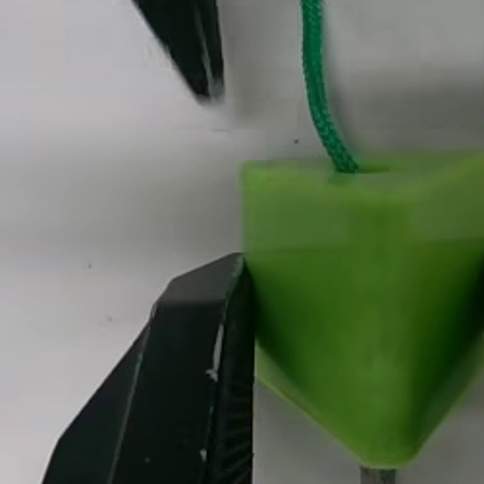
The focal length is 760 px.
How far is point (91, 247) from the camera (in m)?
0.107
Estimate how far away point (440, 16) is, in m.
0.102
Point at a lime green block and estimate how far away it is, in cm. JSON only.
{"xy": [367, 261], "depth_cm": 7.8}
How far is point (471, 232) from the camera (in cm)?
9.1
